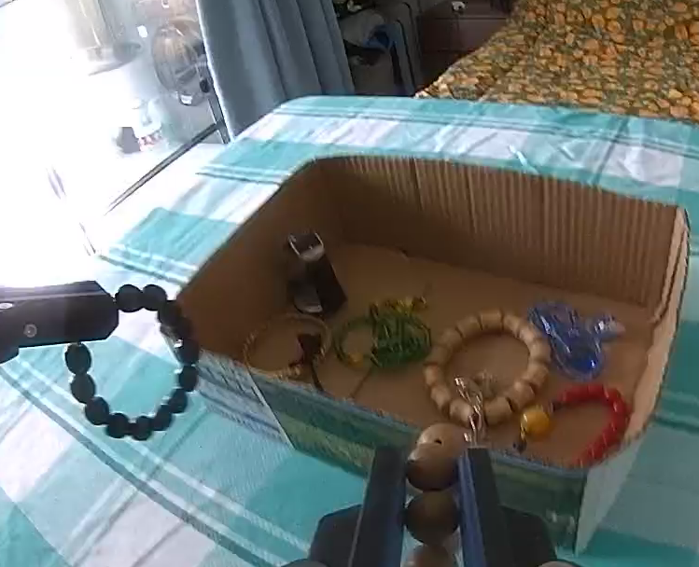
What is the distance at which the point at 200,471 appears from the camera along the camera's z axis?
361mm

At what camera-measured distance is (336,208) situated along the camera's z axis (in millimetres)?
481

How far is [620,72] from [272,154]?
118.9 cm

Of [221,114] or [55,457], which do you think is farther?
[221,114]

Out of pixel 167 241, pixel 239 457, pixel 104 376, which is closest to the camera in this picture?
pixel 239 457

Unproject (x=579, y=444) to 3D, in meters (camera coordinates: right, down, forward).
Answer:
(0.130, 0.092, 0.301)

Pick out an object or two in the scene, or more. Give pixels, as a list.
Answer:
- black bead bracelet [140,357]

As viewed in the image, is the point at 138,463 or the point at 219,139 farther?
the point at 219,139

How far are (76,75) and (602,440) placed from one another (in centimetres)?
317.8

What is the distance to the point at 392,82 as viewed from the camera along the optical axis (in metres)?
2.361

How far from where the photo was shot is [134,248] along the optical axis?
0.610 meters

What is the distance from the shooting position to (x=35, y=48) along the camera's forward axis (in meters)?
2.538

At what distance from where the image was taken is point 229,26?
174.4 cm

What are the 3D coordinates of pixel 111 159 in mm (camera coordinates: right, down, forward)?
(-1365, -708, 3019)

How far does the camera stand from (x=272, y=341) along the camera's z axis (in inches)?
16.96

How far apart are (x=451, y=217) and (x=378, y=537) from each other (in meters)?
0.359

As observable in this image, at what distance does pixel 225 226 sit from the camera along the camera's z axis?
1.950ft

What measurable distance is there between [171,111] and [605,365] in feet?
9.210
